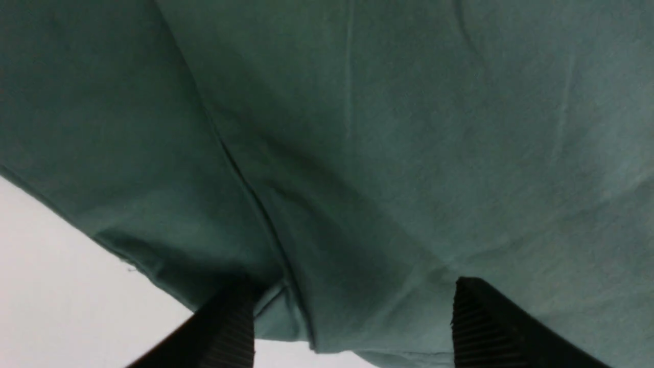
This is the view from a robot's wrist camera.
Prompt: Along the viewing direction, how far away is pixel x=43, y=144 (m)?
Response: 0.155

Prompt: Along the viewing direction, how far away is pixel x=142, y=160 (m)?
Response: 0.154

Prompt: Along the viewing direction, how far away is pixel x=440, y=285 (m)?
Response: 0.156

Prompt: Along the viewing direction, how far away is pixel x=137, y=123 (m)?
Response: 0.151

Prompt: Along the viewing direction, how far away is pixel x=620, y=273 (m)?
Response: 0.157

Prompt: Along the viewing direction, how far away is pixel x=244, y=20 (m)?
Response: 0.144

